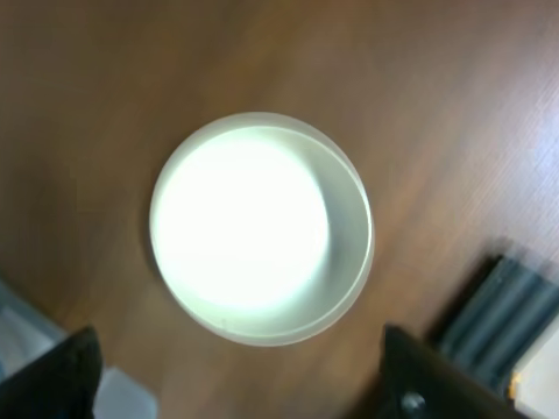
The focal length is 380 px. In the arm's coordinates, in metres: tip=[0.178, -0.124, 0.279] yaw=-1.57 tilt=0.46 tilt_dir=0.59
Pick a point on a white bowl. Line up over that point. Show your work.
White bowl: at (261, 220)
Spot straight below the gripper: (312, 230)
Error right in the picture ≈ -0.051 m
Error up in the picture ≈ 0.009 m
Picture right, in the arm's axes = (cos(yaw), sin(yaw)) = (cos(-1.57), sin(-1.57)) = (0.001, -1.000)
Picture up, in the arm's axes = (-sin(yaw), cos(yaw)) = (1.000, 0.001)
Move = error right × picture right + error up × picture up = -0.051 × (0.001, -1.000) + 0.009 × (1.000, 0.001) = (0.009, 0.051) m
Goal = tip + move = (0.178, -0.124) + (0.009, 0.051) = (0.187, -0.073) m
Length of the move = √(0.009² + 0.051²) = 0.052 m
Lined up before the move (within 0.02 m)? 0.052 ≥ 0.02, so no
